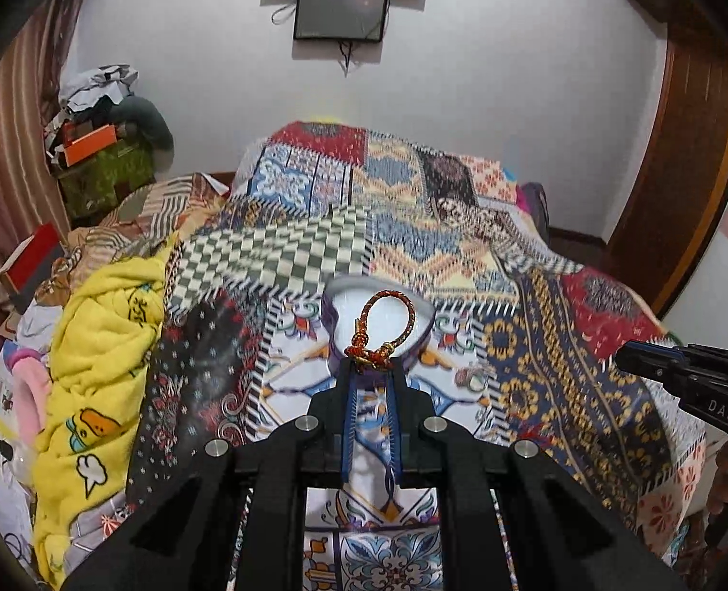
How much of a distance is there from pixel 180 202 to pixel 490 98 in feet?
4.877

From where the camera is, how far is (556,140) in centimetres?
128.5

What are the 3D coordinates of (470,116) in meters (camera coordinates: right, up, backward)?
(0.544, 0.927, -1.252)

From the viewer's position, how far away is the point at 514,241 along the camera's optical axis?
22.91 inches

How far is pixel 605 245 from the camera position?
1700 millimetres

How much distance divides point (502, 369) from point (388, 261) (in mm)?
167

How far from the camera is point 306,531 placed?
13.9cm

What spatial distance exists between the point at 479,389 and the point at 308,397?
14.7cm

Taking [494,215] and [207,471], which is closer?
[207,471]

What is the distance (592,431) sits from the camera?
200mm

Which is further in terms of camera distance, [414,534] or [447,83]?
[447,83]

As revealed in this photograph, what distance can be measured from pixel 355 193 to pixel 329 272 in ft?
1.168

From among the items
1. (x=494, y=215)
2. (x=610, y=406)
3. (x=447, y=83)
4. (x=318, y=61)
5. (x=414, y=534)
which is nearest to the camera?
(x=414, y=534)

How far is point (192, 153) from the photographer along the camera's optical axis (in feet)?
4.244

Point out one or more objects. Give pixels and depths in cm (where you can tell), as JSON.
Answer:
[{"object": "red-and-gold braided bracelet", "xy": [383, 326]}, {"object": "patchwork quilt", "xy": [564, 349], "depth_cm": 28.2}]

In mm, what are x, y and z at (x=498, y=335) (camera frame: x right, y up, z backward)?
(139, -42, -280)

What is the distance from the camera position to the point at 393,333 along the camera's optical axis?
0.800 ft

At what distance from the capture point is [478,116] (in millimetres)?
1246
